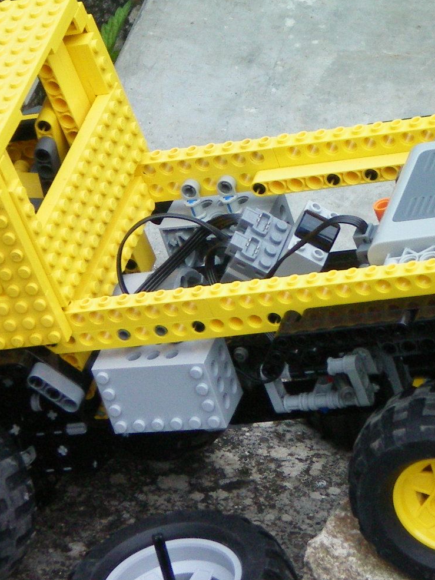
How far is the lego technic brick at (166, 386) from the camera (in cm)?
156.6
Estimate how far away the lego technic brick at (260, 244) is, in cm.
155.3
